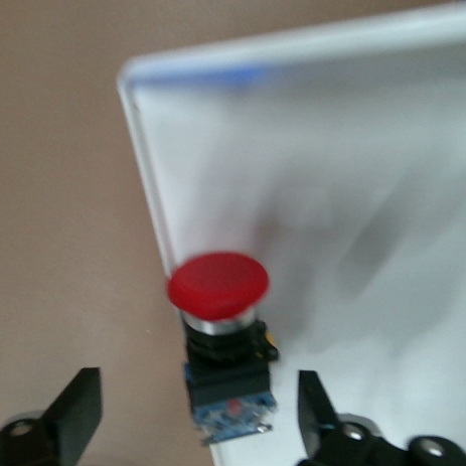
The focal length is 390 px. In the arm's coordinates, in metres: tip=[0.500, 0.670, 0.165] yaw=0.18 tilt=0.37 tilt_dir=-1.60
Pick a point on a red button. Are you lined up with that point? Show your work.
Red button: pixel (215, 286)
Going straight down, the gripper lands at: (221, 266)
Offset right in the image ≈ -0.003 m
Offset up in the image ≈ -0.005 m
Image right, in the arm's axes = (cos(yaw), sin(yaw)) = (cos(0.18), sin(0.18)) = (0.984, 0.179)
Image up, in the arm's axes = (-sin(yaw), cos(yaw)) = (-0.179, 0.984)
Move = offset right × image right + offset up × image up = -0.003 × (0.984, 0.179) + (-0.005) × (-0.179, 0.984) = (-0.002, -0.005) m
Target = tip + move = (0.500, 0.670) + (-0.002, -0.005) = (0.498, 0.665) m
Distance to move = √((-0.002)² + (-0.005)²) = 0.005 m
Lined up (within 0.02 m)? 0.005 < 0.02, so yes
